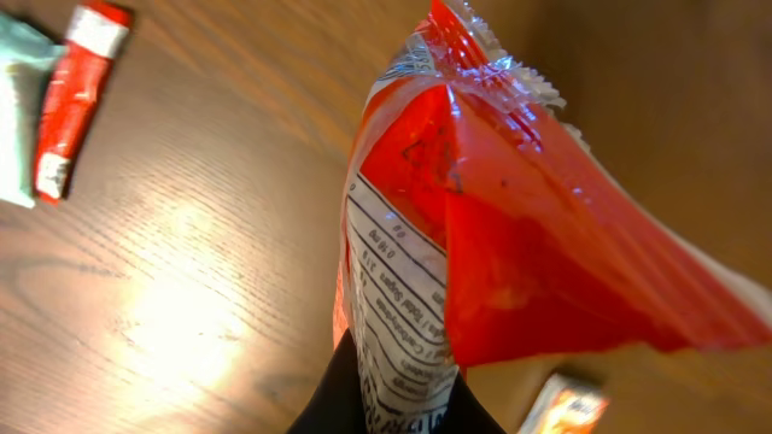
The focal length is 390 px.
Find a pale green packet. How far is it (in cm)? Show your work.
Pixel: (30, 53)
Endpoints: (31, 28), (31, 206)
Size in pixels = 206 - 28 = 178 px
True size ≈ 13.0 cm
Distance from the camera = focal length * true size / size in pixels = 390 * 13.0 / 178 = 28.5 cm
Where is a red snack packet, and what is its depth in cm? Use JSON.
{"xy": [100, 22], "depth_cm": 27.4}
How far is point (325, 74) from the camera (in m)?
0.30
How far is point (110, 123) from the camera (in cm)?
29.7
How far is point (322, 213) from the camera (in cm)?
32.5
